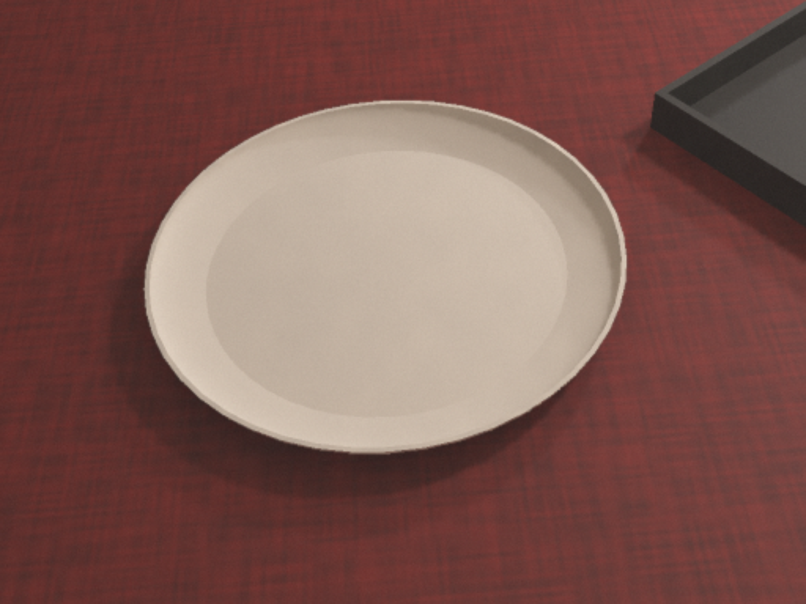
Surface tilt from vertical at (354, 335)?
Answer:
90°
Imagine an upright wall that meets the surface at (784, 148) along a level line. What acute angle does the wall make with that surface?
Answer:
90°
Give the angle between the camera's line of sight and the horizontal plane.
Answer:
48°
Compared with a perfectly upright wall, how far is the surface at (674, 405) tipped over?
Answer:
90°
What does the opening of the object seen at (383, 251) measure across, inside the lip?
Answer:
0.22 m
